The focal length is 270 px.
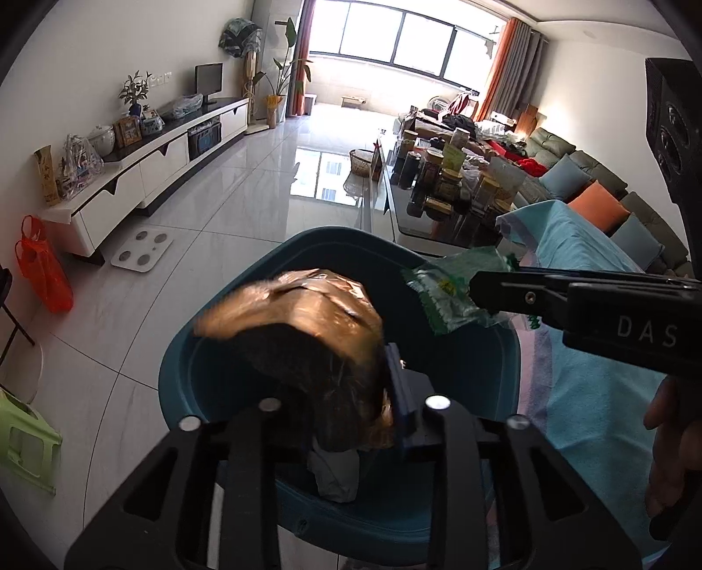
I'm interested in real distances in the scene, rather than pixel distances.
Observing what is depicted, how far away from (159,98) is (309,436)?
2259 mm

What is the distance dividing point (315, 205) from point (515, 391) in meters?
1.503

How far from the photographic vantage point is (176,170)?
52.29 inches

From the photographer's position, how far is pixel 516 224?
377 mm

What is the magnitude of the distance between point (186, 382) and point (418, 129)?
87.56 inches

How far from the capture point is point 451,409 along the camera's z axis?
7.2 centimetres

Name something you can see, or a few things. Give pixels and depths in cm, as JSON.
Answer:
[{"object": "gold bag", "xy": [303, 324], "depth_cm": 8.7}]

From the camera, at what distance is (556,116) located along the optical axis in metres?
2.039

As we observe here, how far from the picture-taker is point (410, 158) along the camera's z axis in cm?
100.3

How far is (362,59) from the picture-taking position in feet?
11.331

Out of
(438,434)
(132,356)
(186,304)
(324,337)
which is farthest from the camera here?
(186,304)

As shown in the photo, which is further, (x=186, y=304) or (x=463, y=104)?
(x=463, y=104)

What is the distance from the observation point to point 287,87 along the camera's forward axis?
253.0cm

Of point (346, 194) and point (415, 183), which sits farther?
point (346, 194)

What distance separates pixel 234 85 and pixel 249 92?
20.8 cm

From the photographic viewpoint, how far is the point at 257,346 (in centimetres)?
9.1

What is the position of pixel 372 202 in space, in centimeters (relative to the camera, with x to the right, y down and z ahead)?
(11.8, -50.4, 161.6)

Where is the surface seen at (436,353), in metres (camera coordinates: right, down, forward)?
(0.069, 0.058, 0.212)
